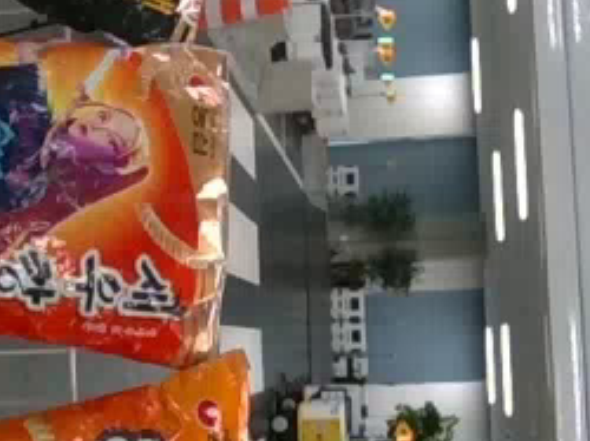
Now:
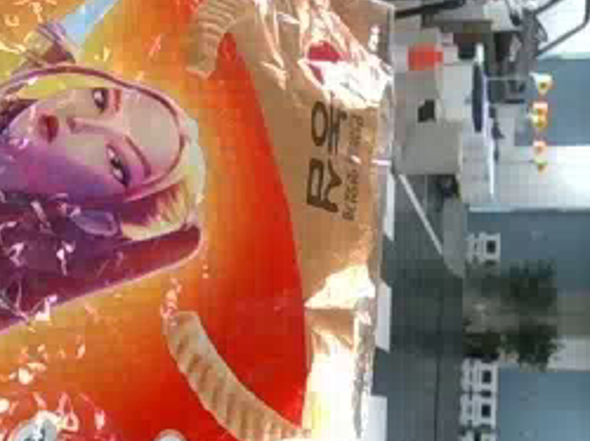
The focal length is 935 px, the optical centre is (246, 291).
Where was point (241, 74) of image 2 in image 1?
[160, 97]
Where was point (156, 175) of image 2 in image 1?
[128, 146]
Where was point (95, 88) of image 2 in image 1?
[100, 111]
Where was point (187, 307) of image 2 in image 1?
[145, 201]
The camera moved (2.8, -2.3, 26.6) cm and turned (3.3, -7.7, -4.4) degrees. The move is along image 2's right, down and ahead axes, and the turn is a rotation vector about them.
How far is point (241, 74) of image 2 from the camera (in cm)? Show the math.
Same point in image 1: (160, 97)
Lens distortion: small
With the camera's turn undone = (160, 97) rotated by (-3.3, 7.7, 4.4) degrees = (299, 152)
Disparity in y = 152 - 74 = 78 px
Pixels from centre = 152 - 291 = -139 px
Depth = (focal length · move down - pixels from centre · move ahead) / disparity = (935 · (-2.3) - (-139) · 26.6) / 78 = (-2150.5 - (-3697.4)) / 78 = 1546.9 / 78 = 19.8 cm
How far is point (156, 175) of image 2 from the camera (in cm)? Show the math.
Same point in image 1: (128, 146)
Lens distortion: small
With the camera's turn undone = (128, 146) rotated by (-3.3, 7.7, 4.4) degrees = (264, 198)
Disparity in x = 264 - 156 = 108 px
Pixels from centre = 264 - 246 = 18 px
Depth = (focal length · move right - pixels from centre · move ahead) / disparity = (935 · 2.8 - 18 · 26.6) / 108 = (2618 - 478.8) / 108 = 2139.2 / 108 = 19.8 cm
